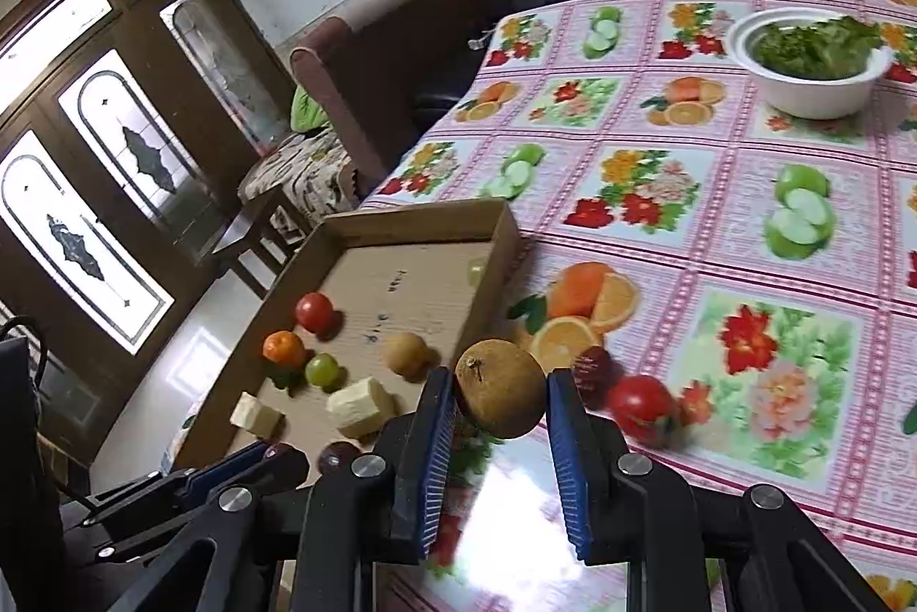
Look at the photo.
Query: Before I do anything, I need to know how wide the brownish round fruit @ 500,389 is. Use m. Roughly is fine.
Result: 0.03 meters.
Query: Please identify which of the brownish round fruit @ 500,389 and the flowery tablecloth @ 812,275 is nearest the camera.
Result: The brownish round fruit.
